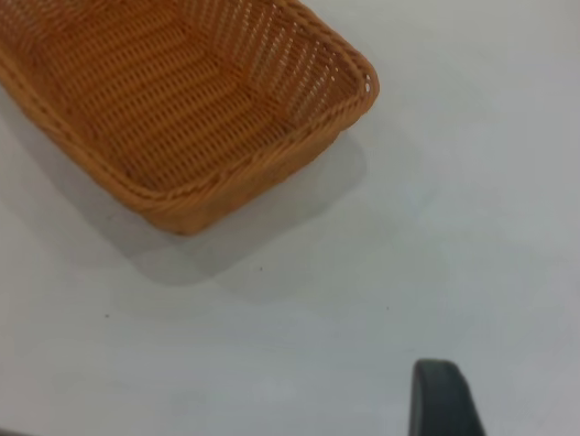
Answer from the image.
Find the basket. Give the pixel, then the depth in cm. column 284, row 54, 51.4 cm
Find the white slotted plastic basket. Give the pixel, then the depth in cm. This image doesn't seem to have a white slotted plastic basket in it.
